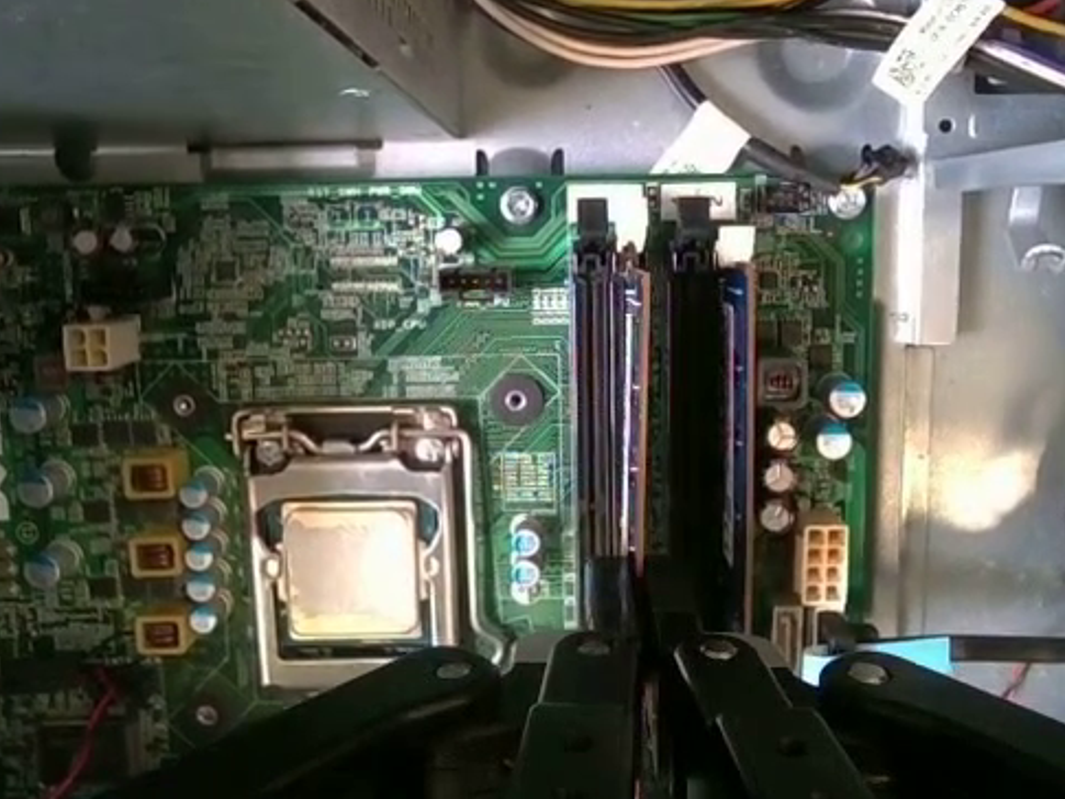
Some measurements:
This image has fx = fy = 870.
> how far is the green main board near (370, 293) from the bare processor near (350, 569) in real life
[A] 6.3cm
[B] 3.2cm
[A]
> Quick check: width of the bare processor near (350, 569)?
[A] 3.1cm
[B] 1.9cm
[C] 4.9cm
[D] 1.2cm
[A]
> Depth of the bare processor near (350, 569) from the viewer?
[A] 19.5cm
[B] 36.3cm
[A]
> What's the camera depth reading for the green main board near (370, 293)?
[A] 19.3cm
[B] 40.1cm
[A]
